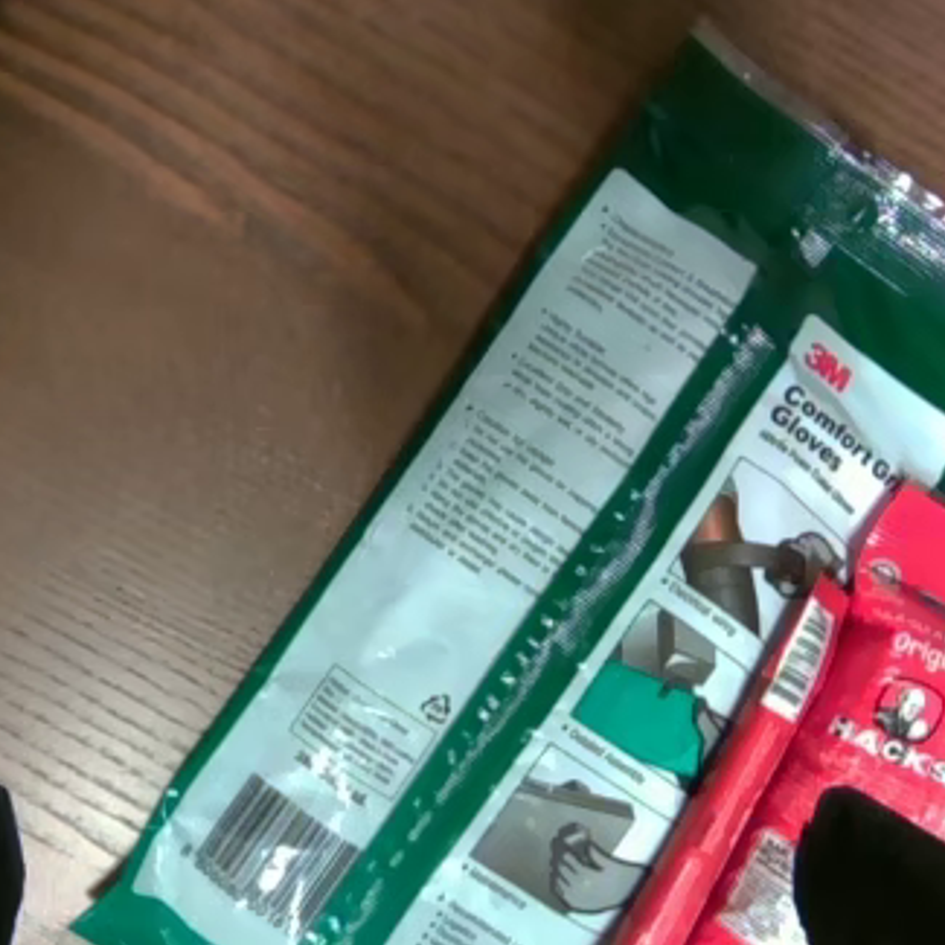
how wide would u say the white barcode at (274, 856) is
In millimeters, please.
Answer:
37 millimeters
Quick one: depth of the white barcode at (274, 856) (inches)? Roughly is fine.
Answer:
10 inches
